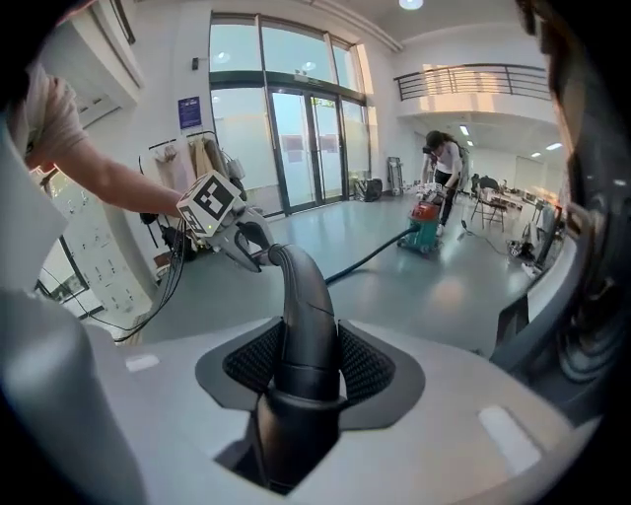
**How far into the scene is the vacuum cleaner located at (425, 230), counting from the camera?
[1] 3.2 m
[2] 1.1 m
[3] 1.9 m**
2

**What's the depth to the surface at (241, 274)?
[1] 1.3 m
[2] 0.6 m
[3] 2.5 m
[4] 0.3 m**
1

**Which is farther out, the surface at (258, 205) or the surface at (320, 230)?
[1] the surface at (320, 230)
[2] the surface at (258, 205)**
2

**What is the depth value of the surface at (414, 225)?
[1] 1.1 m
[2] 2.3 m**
1

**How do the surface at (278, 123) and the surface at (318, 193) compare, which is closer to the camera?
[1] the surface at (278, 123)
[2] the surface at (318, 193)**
1

